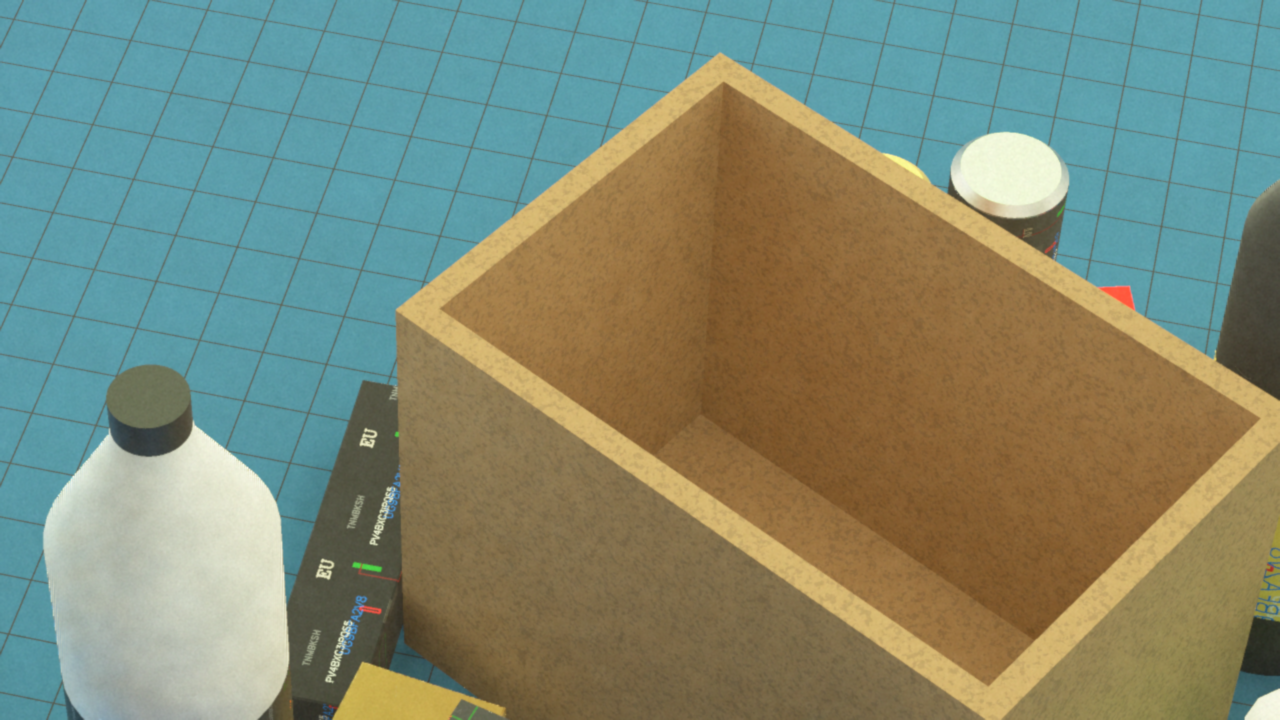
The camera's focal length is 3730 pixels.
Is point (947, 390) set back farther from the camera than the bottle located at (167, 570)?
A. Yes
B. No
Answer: A
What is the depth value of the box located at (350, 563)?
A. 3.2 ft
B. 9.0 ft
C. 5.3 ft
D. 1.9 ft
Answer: C
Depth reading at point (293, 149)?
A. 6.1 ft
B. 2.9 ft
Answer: A
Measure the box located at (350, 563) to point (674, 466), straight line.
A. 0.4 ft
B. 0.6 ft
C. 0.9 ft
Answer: B
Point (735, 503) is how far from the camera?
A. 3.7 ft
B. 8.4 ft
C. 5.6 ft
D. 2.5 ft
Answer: C
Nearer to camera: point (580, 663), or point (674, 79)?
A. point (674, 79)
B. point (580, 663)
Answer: B
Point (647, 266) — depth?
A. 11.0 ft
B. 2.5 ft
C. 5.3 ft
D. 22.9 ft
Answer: C
